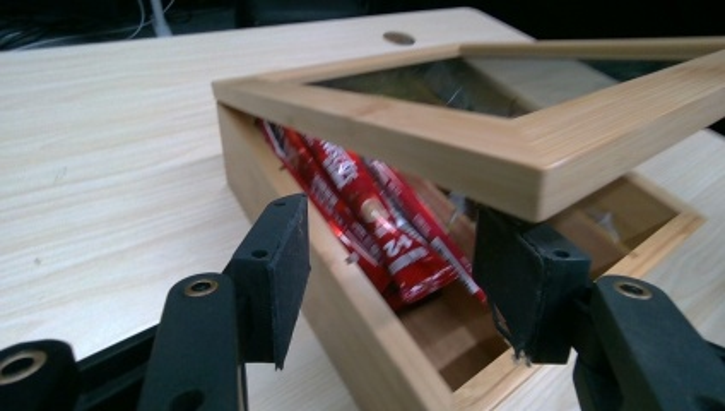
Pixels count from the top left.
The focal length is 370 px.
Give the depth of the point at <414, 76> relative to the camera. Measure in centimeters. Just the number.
29.9
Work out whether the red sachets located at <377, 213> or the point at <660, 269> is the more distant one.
point at <660, 269>
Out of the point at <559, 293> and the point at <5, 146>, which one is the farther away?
point at <5, 146>
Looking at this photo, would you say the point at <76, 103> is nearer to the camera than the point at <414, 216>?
No.
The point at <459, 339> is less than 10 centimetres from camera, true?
No.
